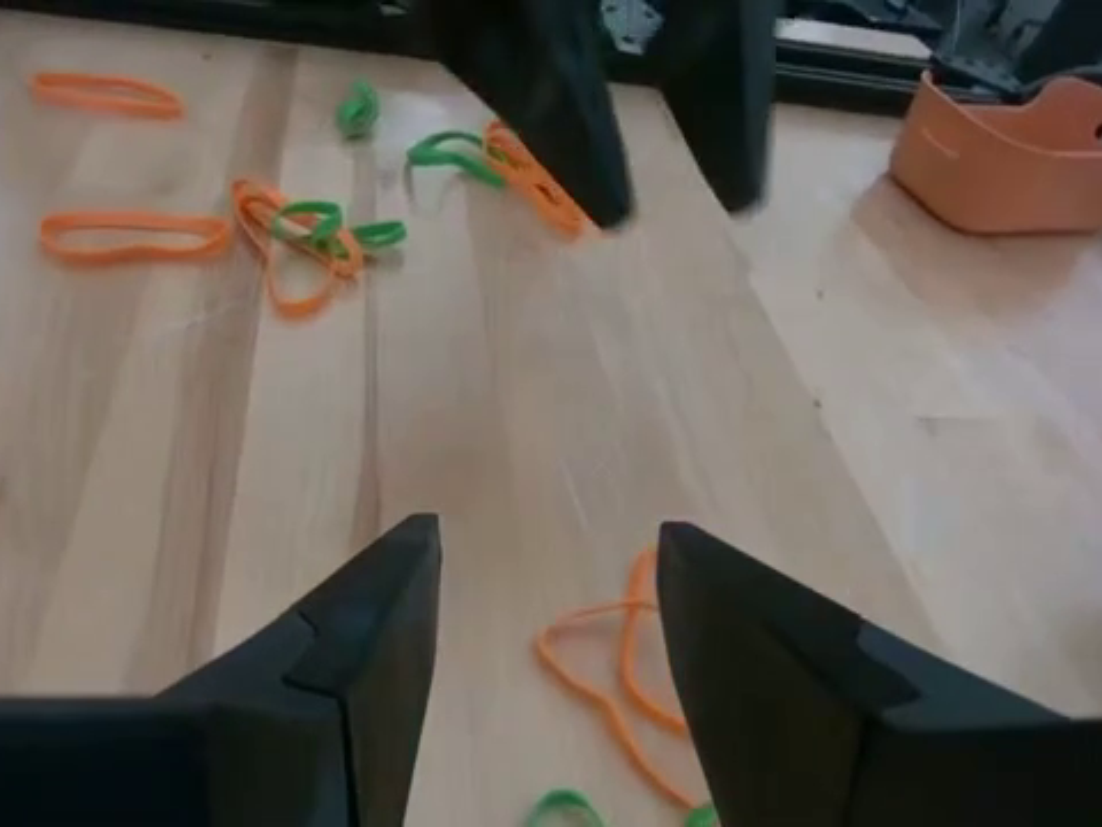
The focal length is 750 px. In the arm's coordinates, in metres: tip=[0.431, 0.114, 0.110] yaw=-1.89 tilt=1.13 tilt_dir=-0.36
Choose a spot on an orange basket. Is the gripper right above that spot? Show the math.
Orange basket: pixel (1011, 168)
Spot straight below the gripper: (487, 798)
Offset right in the image ≈ 0.289 m
Offset up in the image ≈ 0.326 m
Image right, in the arm's axes = (cos(yaw), sin(yaw)) = (cos(-1.89), sin(-1.89)) = (-0.314, -0.949)
Image up, in the arm's axes = (-sin(yaw), cos(yaw)) = (0.949, -0.314)
Move = offset right × image right + offset up × image up = 0.289 × (-0.314, -0.949) + 0.326 × (0.949, -0.314) = (0.219, -0.377) m
New position = tip + move = (0.431, 0.114) + (0.219, -0.377) = (0.650, -0.263) m
Distance to move = √(0.219² + (-0.377)²) = 0.436 m
Lined up (within 0.02 m)? 0.436 ≥ 0.02, so no
